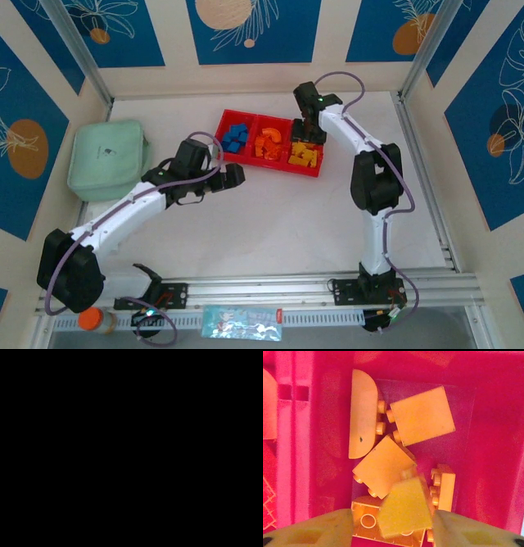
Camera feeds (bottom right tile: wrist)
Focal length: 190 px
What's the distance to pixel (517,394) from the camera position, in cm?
about 9.6 centimetres
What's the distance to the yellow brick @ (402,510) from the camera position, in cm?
about 10.5 centimetres
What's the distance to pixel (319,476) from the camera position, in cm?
about 10.5 centimetres
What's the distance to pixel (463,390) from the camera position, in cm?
about 15.2 centimetres
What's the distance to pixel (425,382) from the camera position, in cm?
about 14.8 centimetres
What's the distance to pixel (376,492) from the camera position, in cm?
about 14.0 centimetres
